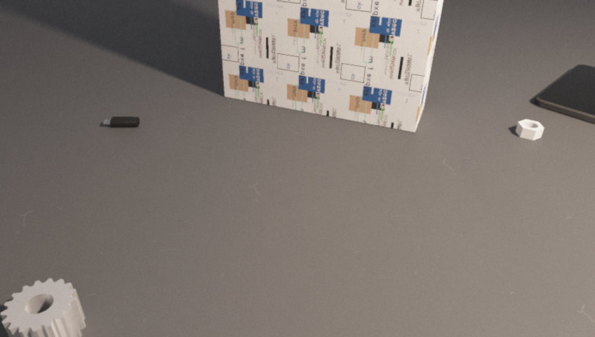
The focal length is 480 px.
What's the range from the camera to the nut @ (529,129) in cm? Roughly 43.2 centimeters from the viewpoint.
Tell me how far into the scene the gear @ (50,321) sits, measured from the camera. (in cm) 23.2 centimeters, roughly.
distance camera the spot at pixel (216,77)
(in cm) Estimated at 54.2 centimeters.
